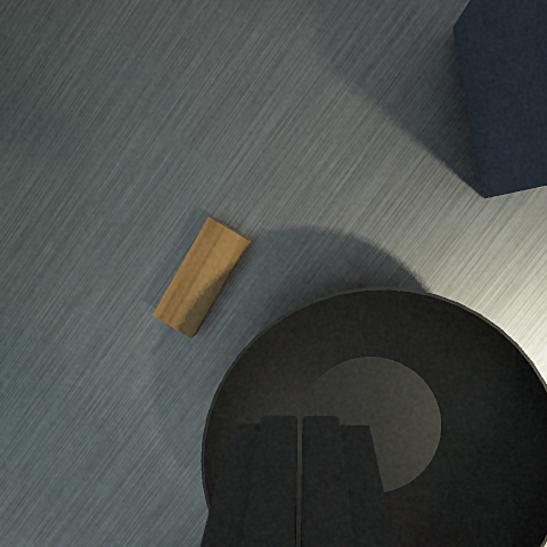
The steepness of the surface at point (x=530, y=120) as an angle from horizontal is 90 deg.
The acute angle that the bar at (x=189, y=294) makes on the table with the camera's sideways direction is 60 deg.
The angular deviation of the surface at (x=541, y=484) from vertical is 26 deg.
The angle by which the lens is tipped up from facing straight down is 7 deg.
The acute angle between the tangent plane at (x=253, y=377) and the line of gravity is 41 deg.
